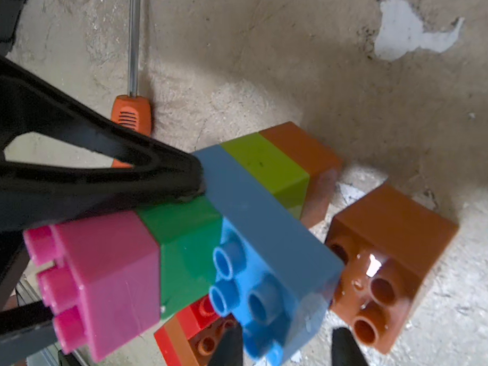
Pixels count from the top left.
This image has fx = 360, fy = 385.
The range from the camera to the long blue brick is 3.7 inches.
A ruler laid along the lego located at (389, 238) would read about 1.8 inches.
